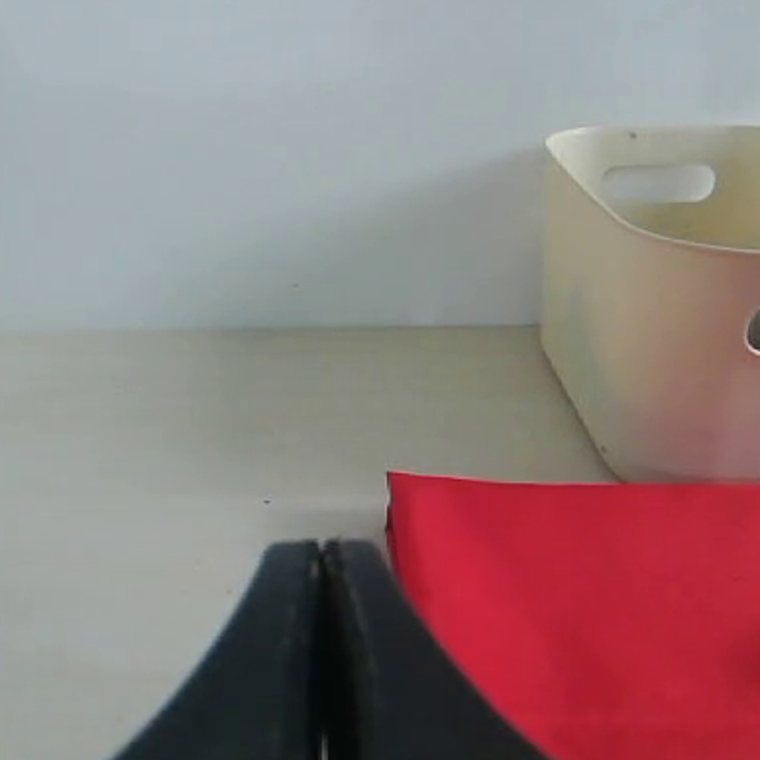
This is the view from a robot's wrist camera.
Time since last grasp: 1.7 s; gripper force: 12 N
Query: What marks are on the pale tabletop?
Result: A few tiny dark specks
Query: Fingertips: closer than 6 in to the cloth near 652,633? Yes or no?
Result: no
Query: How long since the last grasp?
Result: It has been 1.7 s since the last grasp.
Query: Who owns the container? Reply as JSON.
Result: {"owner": null, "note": "can't tell from the photo"}
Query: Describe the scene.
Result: A pale surface meets a plain whitish wall, with a cream container with cut-out handles standing at the right. A flat red item, which looks like fabric, lies in front of it. Dark gripper fingers reach in from the bottom edge.
